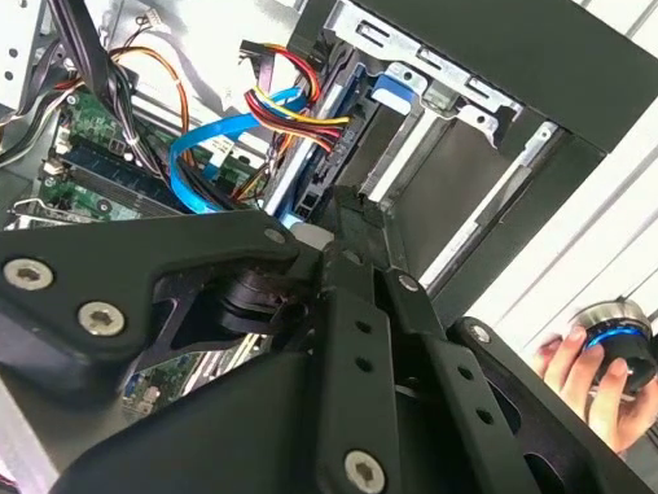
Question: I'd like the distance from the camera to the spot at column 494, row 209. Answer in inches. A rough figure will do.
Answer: 9 in

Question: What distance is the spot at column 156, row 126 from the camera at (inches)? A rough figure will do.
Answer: 15 in

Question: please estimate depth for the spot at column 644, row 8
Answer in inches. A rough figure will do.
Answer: 13 in

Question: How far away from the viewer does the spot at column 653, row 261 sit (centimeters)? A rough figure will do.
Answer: 44 cm

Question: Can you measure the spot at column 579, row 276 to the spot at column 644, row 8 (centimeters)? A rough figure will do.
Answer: 21 cm

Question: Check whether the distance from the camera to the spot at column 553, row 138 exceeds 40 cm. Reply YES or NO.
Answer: NO

